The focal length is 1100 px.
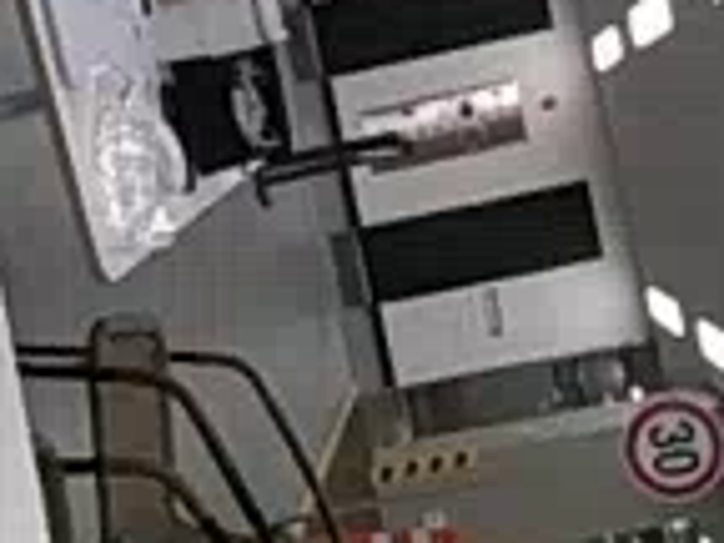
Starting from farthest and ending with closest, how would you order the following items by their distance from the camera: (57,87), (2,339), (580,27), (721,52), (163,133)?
1. (580,27)
2. (721,52)
3. (163,133)
4. (57,87)
5. (2,339)

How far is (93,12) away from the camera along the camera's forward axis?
1.244 meters

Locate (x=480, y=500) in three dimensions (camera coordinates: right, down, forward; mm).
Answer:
(832, 1599, 7941)

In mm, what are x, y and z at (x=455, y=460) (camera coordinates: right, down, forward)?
(663, 1331, 8009)

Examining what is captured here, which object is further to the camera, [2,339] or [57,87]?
[57,87]

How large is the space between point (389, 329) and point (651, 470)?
4.169m

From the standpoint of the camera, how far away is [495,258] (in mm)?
8727

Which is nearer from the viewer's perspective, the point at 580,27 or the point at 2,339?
the point at 2,339

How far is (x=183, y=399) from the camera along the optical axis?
1.773 metres

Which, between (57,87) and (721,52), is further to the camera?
(721,52)

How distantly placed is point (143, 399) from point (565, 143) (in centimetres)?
695.5

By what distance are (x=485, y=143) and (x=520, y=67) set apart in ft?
2.133

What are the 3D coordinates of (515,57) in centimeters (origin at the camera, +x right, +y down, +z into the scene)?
(119.6, -167.6, 842.7)

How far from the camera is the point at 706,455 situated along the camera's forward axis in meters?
4.770

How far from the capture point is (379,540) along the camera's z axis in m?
4.755

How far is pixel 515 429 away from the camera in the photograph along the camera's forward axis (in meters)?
8.118

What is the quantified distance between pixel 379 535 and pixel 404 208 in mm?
4212

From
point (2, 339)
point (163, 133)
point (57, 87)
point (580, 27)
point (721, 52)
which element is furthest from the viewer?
point (580, 27)

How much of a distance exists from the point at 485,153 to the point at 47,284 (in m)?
6.046

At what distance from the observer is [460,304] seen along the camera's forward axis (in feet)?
28.823

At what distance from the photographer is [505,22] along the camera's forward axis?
837.9cm

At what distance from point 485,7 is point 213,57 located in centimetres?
710.4

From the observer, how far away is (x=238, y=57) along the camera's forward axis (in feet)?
5.159
